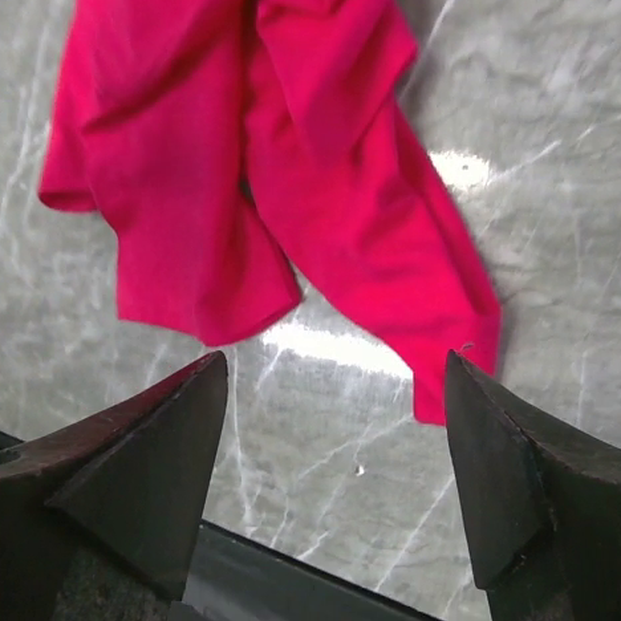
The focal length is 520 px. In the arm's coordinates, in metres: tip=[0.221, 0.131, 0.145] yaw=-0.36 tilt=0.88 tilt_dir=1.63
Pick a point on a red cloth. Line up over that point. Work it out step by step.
Red cloth: pixel (195, 90)
Where the gripper would land: (448, 321)
Gap right in the image ~ -0.141 m
Gap up in the image ~ 0.122 m
Image right, in the arm's axes = (cos(yaw), sin(yaw)) = (cos(-0.36), sin(-0.36)) = (0.936, -0.352)
Image up, in the arm's axes = (-sin(yaw), cos(yaw)) = (0.352, 0.936)
Move = gap right * image right + gap up * image up = -0.141 * (0.936, -0.352) + 0.122 * (0.352, 0.936) = (-0.089, 0.164) m
Goal = tip + move = (0.221, 0.131) + (-0.089, 0.164) = (0.132, 0.295) m
Length of the move = sqrt((-0.089)**2 + 0.164**2) = 0.187 m
Already lined up (within 0.02 m)? 0.187 >= 0.02, so no
